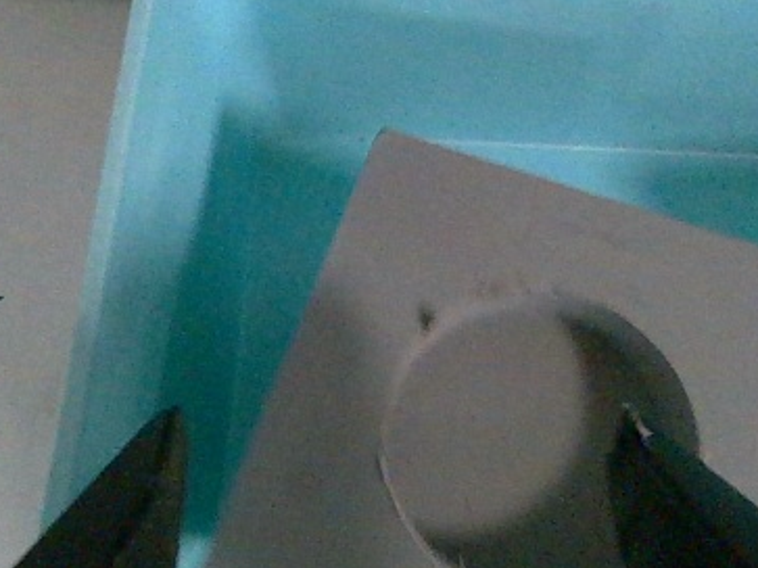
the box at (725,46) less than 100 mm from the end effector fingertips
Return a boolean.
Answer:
False
